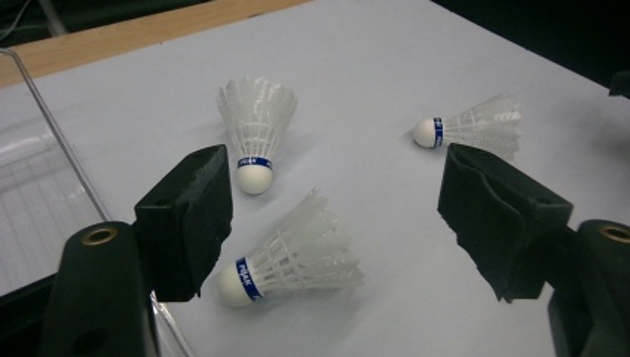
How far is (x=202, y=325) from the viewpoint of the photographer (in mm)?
184

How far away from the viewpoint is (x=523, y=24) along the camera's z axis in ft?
1.909

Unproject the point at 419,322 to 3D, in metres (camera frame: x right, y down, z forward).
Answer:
(0.065, 0.089, 0.200)

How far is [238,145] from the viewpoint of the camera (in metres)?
0.239

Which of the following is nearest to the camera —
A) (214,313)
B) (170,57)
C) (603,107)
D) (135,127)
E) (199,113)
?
(214,313)

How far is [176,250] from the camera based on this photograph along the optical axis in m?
0.072

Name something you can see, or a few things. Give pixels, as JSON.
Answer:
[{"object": "clear tray", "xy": [46, 179]}]

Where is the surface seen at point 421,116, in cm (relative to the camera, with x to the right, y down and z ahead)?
(10.9, -6.4, 33.0)

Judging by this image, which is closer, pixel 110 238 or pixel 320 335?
pixel 110 238

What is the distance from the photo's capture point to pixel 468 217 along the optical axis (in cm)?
9.0

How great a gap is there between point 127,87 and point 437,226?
301 millimetres

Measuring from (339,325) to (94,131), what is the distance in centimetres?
24.3

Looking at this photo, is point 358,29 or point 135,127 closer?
point 135,127

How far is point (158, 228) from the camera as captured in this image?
0.070 meters

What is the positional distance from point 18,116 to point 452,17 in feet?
1.794

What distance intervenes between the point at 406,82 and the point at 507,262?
1.054 ft

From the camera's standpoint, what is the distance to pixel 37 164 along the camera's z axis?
233mm

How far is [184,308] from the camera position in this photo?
188 mm
